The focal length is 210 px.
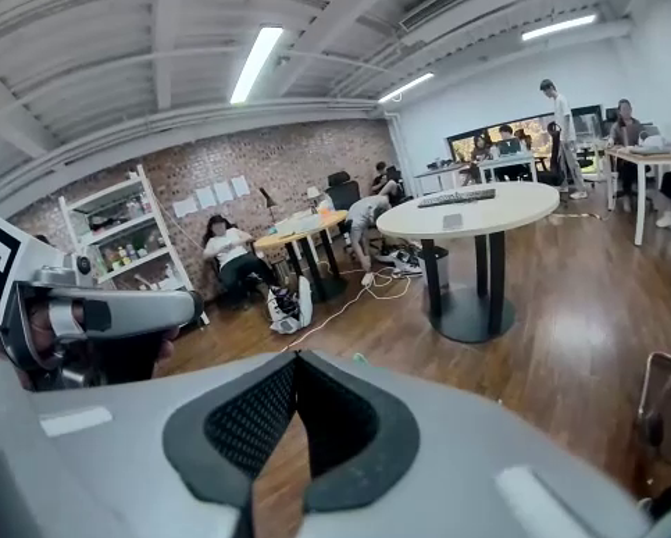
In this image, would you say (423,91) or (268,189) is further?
(423,91)

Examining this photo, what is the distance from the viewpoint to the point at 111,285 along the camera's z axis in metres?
1.702

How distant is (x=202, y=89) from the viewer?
5.872 feet

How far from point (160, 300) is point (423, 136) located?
579.7 cm

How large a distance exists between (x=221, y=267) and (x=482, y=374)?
2472 millimetres

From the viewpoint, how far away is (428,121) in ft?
13.417

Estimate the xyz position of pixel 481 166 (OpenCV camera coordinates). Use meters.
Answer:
(2.053, -1.347, 2.453)

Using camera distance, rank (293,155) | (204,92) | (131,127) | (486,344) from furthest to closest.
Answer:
(293,155) → (204,92) → (131,127) → (486,344)

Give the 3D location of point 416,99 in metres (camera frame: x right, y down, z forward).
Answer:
(2.024, -3.863, 3.937)

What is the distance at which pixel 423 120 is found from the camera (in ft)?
13.624

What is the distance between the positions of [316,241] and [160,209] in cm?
254.3

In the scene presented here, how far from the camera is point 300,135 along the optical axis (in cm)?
323.6

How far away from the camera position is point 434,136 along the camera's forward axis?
4230 mm

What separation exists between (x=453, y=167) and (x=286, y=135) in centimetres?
293.6

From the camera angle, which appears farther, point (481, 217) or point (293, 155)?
point (293, 155)

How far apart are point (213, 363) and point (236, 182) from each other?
2395mm

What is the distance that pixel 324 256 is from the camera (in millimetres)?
3222

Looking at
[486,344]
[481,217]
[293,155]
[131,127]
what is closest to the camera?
[481,217]

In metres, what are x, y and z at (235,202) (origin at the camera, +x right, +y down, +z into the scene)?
(-1.421, -0.951, 2.678)

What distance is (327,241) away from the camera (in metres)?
2.179

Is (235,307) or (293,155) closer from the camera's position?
(235,307)

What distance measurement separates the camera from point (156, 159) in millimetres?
1868

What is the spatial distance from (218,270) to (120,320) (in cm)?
249.1
